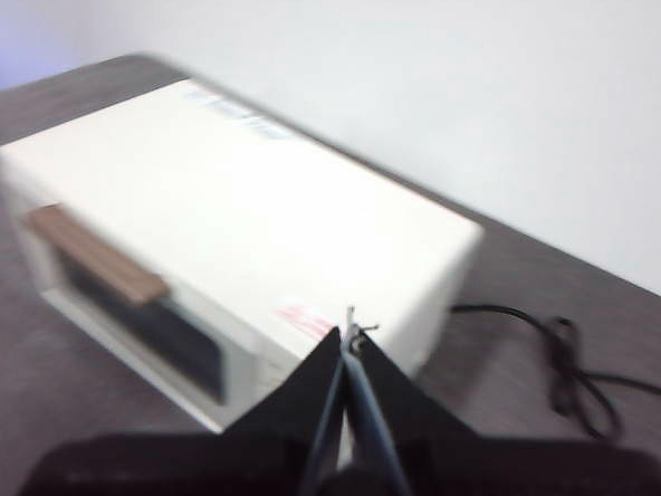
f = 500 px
How far away does the surface at (366, 480) sit from the point where this was shot in centimeters? Roughly is fine. Return JSON.
Answer: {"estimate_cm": 9}
Find the distance between the surface at (540, 126) and the camera. Answer in centimeters. Roughly is fine. Return JSON.
Answer: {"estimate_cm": 67}
I'd like to know how much farther the surface at (558, 350) is than the surface at (260, 413) from where the camera is. Answer in centimeters. Roughly is fine. Return JSON.
Answer: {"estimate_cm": 49}
